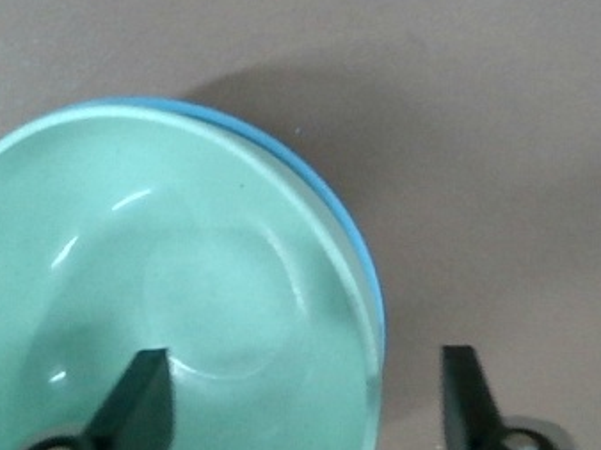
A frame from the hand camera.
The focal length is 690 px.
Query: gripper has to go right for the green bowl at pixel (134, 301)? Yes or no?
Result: no
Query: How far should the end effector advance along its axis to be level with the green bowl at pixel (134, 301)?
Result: I'd say 66 mm.
